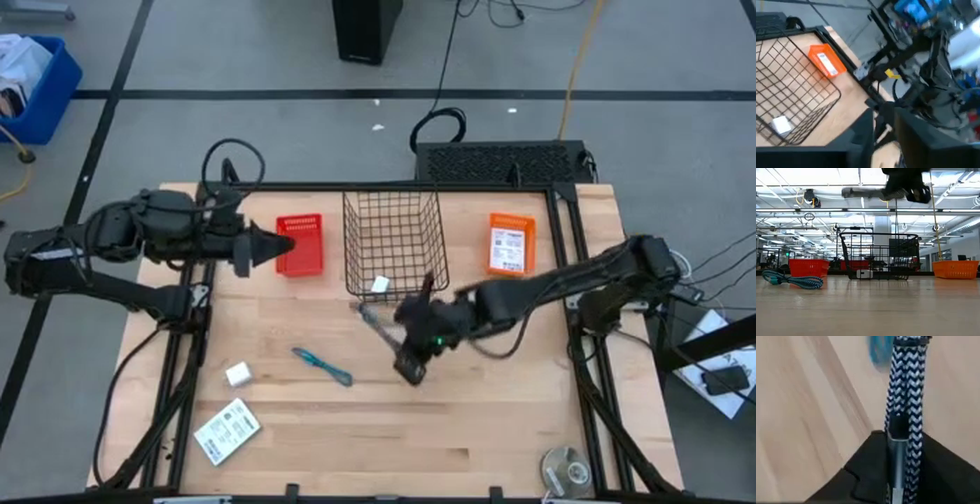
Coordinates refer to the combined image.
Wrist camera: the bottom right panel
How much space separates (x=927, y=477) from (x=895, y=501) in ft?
0.048

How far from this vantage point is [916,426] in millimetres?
82

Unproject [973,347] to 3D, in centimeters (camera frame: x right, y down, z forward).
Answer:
(9.3, -6.4, 25.5)

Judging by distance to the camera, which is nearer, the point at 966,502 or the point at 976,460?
the point at 966,502

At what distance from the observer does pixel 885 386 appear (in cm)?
29.1

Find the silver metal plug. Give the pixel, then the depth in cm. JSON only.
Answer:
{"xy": [895, 456], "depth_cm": 8.4}

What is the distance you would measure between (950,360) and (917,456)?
0.198 m

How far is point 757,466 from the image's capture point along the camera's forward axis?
1.190 feet

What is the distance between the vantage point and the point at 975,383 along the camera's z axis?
25.4 centimetres

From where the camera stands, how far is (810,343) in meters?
0.335

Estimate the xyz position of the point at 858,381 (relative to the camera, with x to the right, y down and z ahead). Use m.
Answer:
(-0.009, -0.040, 0.305)

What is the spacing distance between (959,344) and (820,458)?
0.599 feet

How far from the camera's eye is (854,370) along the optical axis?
307 millimetres

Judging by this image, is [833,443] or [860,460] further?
[833,443]

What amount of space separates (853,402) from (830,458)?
64mm

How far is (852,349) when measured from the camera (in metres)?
0.309

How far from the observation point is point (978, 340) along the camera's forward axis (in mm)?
253

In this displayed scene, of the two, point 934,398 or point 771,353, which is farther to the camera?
point 771,353
